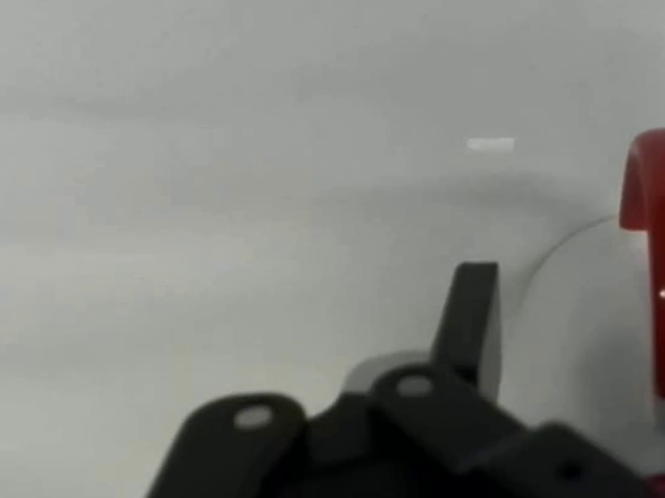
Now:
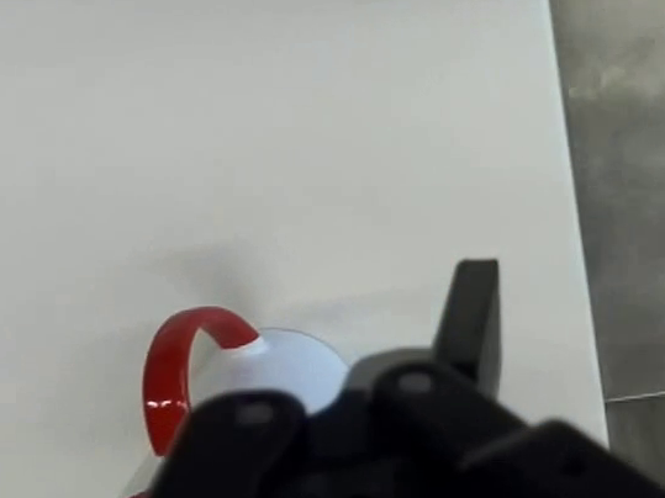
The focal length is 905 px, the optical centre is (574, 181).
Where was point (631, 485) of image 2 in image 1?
on the gripper
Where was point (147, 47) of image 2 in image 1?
out of view
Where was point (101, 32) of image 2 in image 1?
out of view
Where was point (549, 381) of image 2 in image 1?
out of view
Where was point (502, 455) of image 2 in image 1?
on the gripper
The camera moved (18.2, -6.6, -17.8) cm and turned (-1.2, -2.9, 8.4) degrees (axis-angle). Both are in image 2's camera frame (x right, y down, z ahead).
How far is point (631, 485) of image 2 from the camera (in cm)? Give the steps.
In image 1: it moves with the camera, so can't triangulate
Estimated depth ≈ 8.9 cm
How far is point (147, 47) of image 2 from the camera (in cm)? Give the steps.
In image 1: out of view, so can't triangulate
Estimated depth ≈ 36.1 cm
